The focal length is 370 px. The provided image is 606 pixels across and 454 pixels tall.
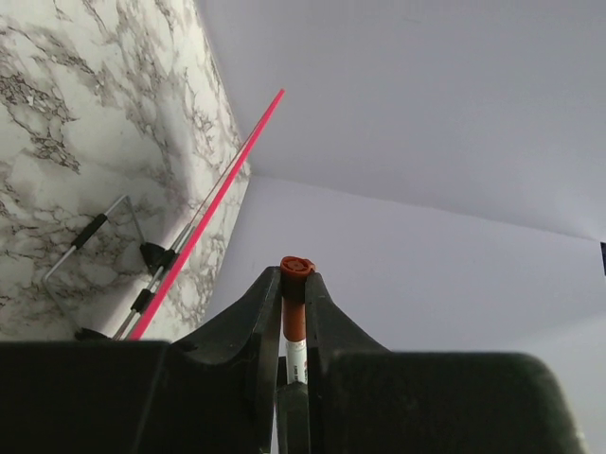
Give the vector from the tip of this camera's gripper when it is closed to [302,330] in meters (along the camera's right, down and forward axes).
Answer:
(0.005, 0.024, 0.011)

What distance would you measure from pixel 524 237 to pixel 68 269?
98.3 cm

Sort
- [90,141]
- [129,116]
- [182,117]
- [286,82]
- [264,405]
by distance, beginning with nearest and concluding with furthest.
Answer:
[264,405]
[90,141]
[129,116]
[182,117]
[286,82]

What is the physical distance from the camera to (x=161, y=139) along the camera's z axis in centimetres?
54.5

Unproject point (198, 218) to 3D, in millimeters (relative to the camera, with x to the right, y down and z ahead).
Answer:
(-211, -25, 731)

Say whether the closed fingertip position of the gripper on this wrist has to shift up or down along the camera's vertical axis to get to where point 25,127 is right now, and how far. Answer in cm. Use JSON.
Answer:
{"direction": "up", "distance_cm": 11.1}

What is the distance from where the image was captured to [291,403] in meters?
0.177

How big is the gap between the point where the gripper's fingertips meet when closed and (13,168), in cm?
31.3

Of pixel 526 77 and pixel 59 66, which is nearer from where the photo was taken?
pixel 59 66

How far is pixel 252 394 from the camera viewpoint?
8.0cm

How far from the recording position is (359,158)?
2.824ft

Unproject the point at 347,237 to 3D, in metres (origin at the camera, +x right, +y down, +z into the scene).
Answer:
(0.109, 0.017, 0.981)

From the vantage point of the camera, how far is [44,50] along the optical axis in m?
0.327

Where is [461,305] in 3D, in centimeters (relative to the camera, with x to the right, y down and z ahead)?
(37.7, 18.0, 89.3)

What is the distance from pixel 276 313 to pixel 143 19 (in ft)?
1.551

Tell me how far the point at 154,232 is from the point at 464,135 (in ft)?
1.911

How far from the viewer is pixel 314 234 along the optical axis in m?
0.990

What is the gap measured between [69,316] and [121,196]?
0.519ft

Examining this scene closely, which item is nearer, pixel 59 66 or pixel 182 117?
pixel 59 66

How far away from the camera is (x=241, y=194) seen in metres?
0.988

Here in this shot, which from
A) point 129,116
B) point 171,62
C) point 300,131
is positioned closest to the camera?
point 129,116

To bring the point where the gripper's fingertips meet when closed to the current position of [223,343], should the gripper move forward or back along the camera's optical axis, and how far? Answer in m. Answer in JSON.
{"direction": "back", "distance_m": 0.074}

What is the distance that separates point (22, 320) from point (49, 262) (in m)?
0.061

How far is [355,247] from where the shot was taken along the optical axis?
969 mm

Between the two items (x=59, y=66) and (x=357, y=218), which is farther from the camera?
(x=357, y=218)

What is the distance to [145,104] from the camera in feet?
1.602

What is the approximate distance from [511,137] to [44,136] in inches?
27.96
